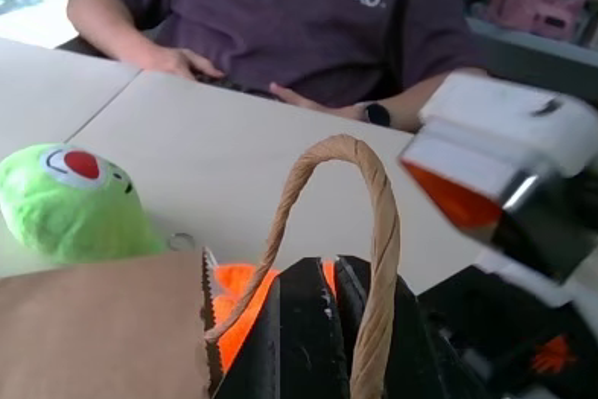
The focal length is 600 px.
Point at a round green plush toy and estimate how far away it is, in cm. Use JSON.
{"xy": [70, 204], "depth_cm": 31.7}
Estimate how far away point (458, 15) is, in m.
0.958
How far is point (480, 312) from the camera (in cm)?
17.9
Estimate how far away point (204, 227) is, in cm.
40.6
